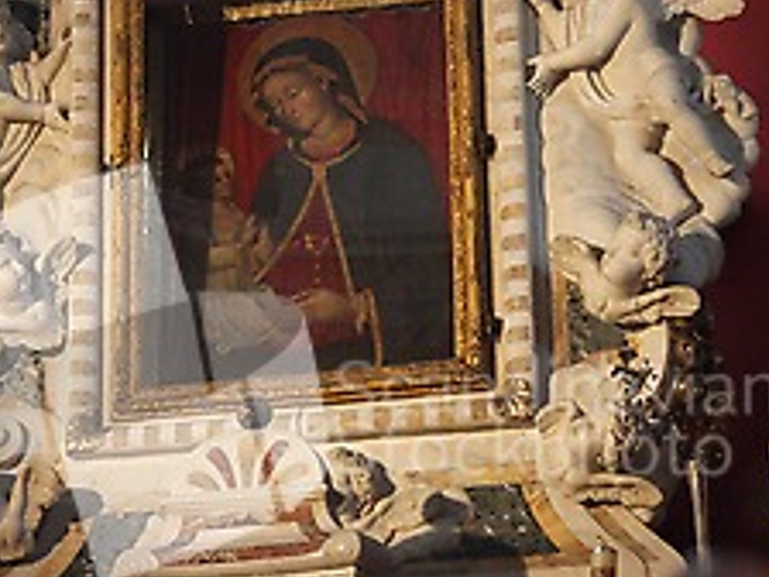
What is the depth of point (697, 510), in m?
4.895
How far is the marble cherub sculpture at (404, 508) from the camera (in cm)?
500.4
